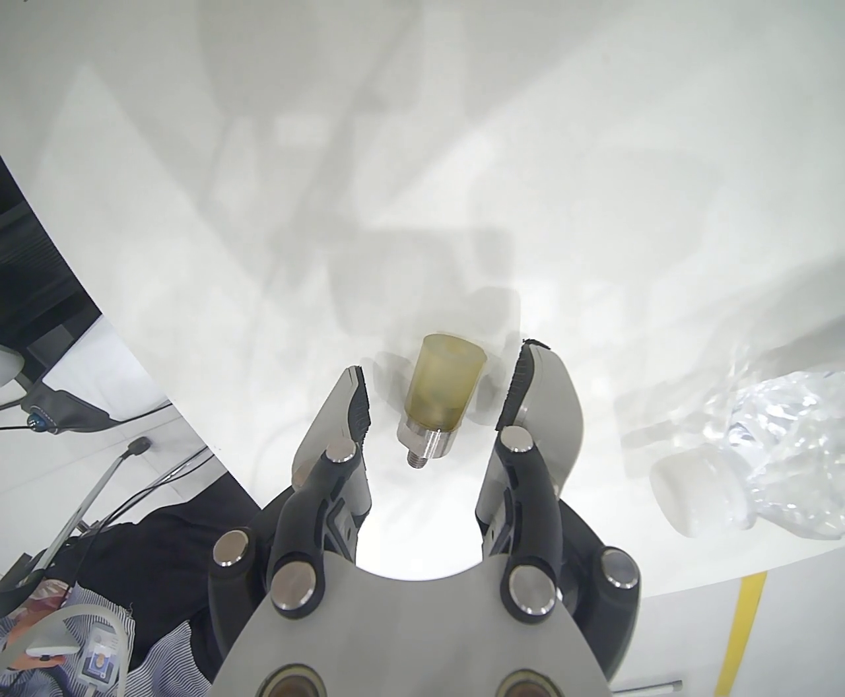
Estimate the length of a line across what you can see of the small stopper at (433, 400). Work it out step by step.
Physical span: about 2.5 cm
Edges: (407, 392), (466, 411)
Span in pixels = sqrt((466 - 407)^2 + (411 - 392)^2) = 62 px
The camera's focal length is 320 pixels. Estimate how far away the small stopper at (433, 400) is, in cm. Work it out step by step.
Distance = focal length * physical span / span in pixels = 320 * 2.5 / 62 = 12.9 cm
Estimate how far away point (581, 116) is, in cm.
9.6
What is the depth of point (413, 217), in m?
0.12
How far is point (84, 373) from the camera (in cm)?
48.5
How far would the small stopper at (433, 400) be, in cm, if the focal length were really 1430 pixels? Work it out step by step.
Distance = focal length * physical span / span in pixels = 1430 * 2.5 / 62 = 57.7 cm
